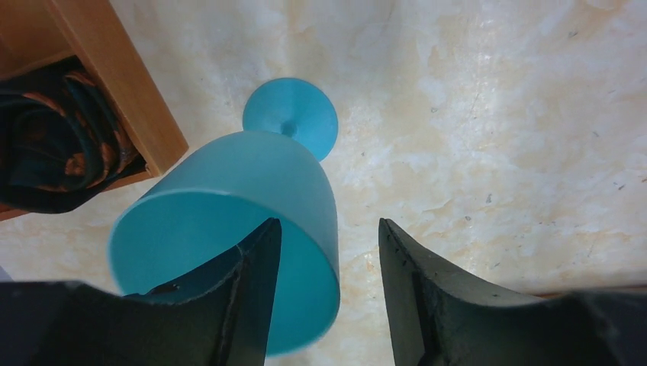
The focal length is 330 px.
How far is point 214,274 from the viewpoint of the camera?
84 millimetres

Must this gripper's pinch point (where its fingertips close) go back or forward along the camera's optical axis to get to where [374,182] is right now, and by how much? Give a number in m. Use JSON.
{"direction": "forward", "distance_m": 0.134}

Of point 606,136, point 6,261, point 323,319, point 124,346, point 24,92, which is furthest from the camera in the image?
point 6,261

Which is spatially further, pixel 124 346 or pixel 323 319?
pixel 323 319

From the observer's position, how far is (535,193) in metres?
0.28

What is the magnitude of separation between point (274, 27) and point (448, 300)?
21.6cm

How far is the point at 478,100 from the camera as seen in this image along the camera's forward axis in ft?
0.80

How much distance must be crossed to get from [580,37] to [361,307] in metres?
0.31

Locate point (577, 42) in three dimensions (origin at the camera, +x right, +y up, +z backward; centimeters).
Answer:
(16.8, 9.5, -22.1)

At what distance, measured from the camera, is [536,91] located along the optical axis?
9.37 inches

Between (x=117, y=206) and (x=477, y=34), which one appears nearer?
(x=477, y=34)

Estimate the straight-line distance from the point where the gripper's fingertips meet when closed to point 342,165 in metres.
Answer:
0.13

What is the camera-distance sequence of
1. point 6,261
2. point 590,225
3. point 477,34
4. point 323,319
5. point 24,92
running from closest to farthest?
point 323,319 → point 24,92 → point 477,34 → point 590,225 → point 6,261

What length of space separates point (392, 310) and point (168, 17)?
234mm

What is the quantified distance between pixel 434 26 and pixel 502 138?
103mm

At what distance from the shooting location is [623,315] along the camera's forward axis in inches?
1.23

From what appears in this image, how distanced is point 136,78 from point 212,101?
5.3 centimetres

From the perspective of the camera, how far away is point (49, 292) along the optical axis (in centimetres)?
3.3

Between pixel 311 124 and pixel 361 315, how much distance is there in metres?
0.23

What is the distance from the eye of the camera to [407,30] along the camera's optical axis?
22.2 cm

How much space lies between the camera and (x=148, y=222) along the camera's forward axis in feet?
0.42

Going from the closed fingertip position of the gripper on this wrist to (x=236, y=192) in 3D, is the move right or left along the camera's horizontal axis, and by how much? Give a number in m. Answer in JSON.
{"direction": "left", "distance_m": 0.028}

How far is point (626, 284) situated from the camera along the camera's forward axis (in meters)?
0.33

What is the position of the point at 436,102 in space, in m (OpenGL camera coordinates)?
(0.080, 0.060, -0.246)

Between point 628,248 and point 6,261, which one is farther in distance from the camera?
point 6,261

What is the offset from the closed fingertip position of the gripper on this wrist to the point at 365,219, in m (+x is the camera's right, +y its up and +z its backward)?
(0.034, -0.014, -0.154)

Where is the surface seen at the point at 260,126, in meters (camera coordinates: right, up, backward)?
(-0.053, 0.044, -0.257)
